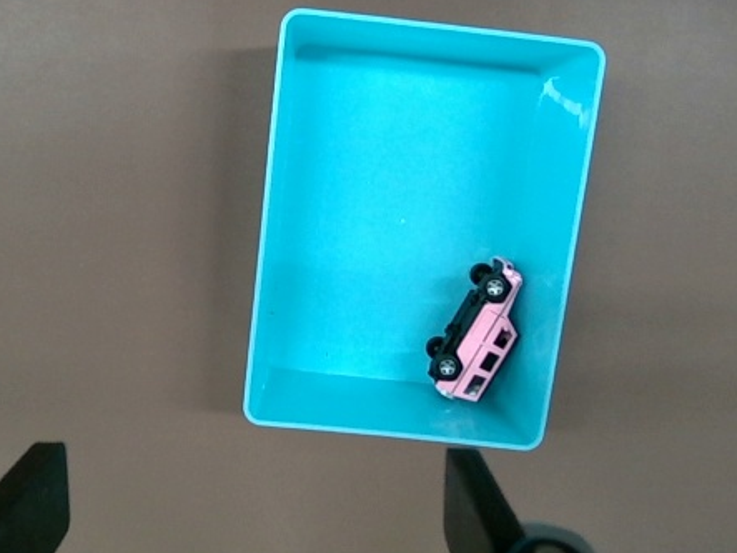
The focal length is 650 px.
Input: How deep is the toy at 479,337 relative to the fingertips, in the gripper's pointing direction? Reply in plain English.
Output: Moving straight along its axis, the tool tip reaches the level of the toy at 479,337 after 38.3 centimeters.
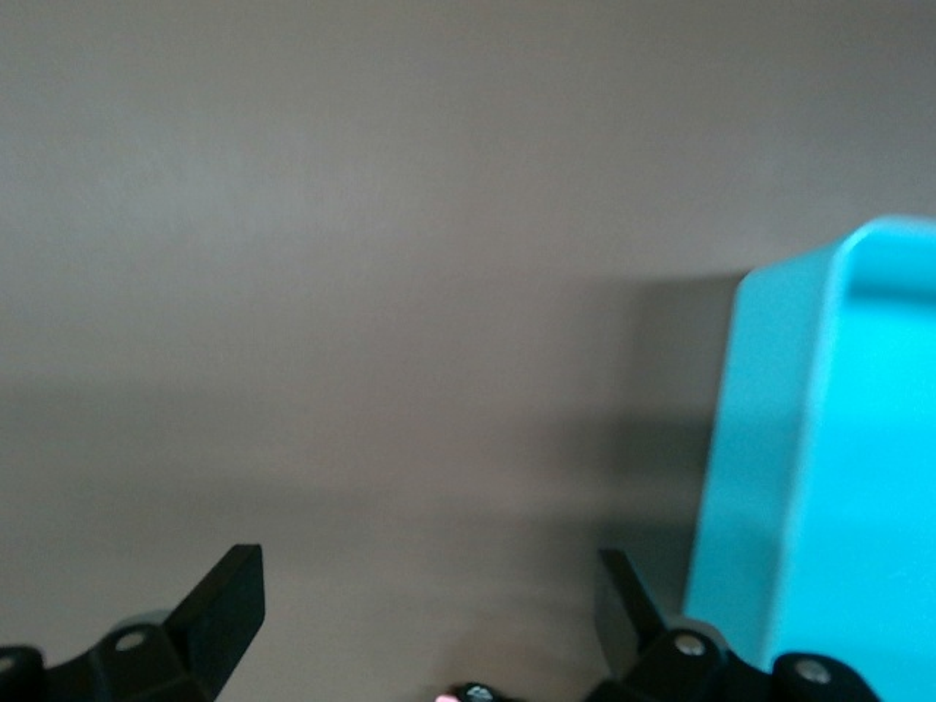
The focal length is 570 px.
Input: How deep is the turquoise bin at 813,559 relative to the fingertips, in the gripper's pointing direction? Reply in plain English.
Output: Moving straight along its axis, the tool tip reaches the level of the turquoise bin at 813,559 after 13.7 centimeters.
